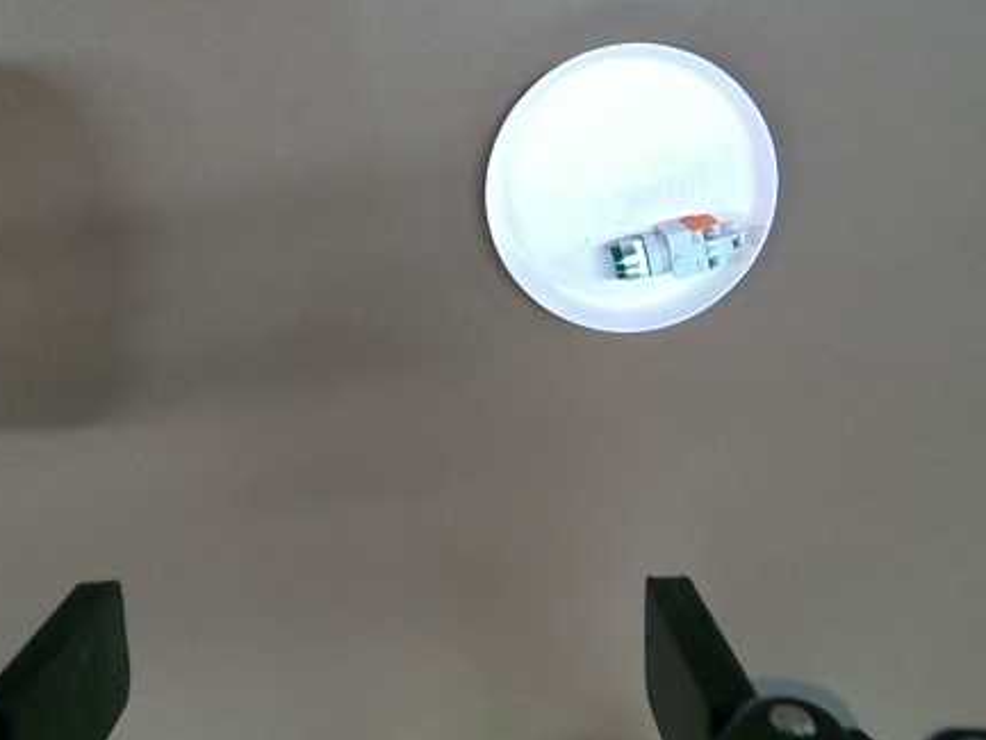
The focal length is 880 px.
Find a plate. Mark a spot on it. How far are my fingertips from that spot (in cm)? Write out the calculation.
Where the fingertips would meet: at (386, 595), depth ≈ 16.4 cm
Plate: at (634, 135), depth ≈ 56.4 cm
Ahead = object depth - fingertip depth = 56.4 - 16.4 = 40.0 cm
Right of the fingertips ≈ 13.2 cm
Down from the fingertips ≈ -14.9 cm
Straight-line distance = √(ahead² + right² + down²) = √(40.0² + 13.2² + (-14.9)²) = 44.7 cm
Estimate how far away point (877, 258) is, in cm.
58.3
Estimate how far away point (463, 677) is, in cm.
67.0
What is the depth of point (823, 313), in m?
0.593
